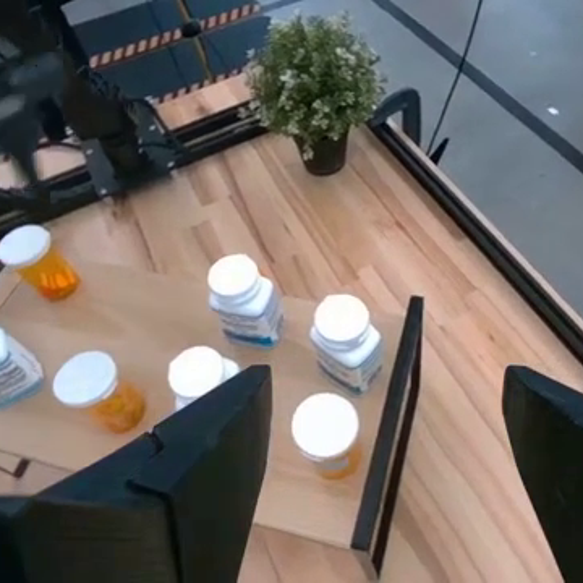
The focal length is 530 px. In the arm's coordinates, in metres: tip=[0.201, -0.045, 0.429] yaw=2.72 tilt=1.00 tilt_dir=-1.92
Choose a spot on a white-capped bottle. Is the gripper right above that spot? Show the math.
White-capped bottle: at (345, 337)
Spot straight below the gripper: below the image
Offset right in the image: about -0.034 m
Offset up in the image: about 0.144 m
Image right, in the arm's axes = (cos(yaw), sin(yaw)) = (cos(2.72), sin(2.72)) = (-0.912, 0.409)
Image up, in the arm's axes = (-sin(yaw), cos(yaw)) = (-0.409, -0.912)
Move = offset right * image right + offset up * image up = -0.034 * (-0.912, 0.409) + 0.144 * (-0.409, -0.912) = (-0.028, -0.145) m
Goal = tip + move = (0.201, -0.045) + (-0.028, -0.145) = (0.173, -0.190) m
Length of the move = sqrt((-0.028)^2 + (-0.145)^2) = 0.148 m
Lined up (within 0.02 m)? 0.148 >= 0.02, so no
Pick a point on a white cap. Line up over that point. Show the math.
White cap: at (86, 374)
Spot straight below the gripper: below the image
Offset right in the image: about -0.227 m
Offset up in the image: about 0.130 m
Image right, in the arm's axes = (cos(yaw), sin(yaw)) = (cos(2.72), sin(2.72)) = (-0.912, 0.409)
Image up, in the arm's axes = (-sin(yaw), cos(yaw)) = (-0.409, -0.912)
Move = offset right * image right + offset up * image up = -0.227 * (-0.912, 0.409) + 0.130 * (-0.409, -0.912) = (0.154, -0.211) m
Goal = tip + move = (0.201, -0.045) + (0.154, -0.211) = (0.355, -0.256) m
Length of the move = sqrt(0.154^2 + (-0.211)^2) = 0.261 m
Lined up before moving (within 0.02 m)? 0.261 >= 0.02, so no
